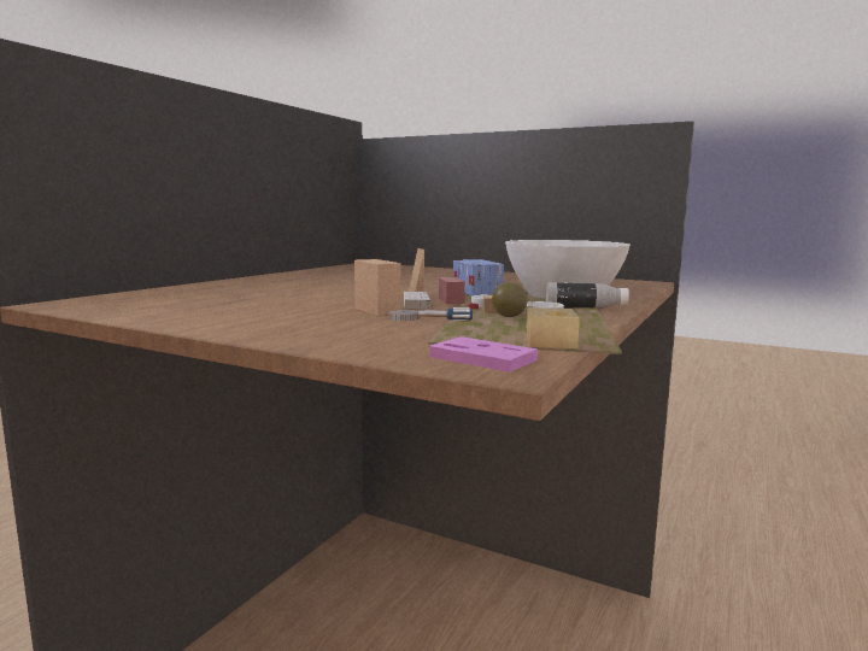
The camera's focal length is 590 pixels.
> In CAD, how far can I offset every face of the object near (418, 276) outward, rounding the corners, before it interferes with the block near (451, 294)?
5.9 cm
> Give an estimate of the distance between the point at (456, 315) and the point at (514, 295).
9.6 cm
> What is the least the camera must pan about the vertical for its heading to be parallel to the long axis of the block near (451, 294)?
11°
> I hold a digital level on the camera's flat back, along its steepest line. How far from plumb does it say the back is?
11°
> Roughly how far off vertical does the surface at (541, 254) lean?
15°
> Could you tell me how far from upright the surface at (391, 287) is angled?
0°
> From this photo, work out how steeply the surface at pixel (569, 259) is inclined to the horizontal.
71°
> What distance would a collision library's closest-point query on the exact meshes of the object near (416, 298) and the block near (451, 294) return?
2.5 cm
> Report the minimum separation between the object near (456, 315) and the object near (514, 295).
4.2 cm
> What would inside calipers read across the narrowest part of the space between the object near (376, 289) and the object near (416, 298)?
3.5 cm
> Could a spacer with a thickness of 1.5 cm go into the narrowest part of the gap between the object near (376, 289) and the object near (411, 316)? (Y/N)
N
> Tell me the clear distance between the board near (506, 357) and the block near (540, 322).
4.6 cm
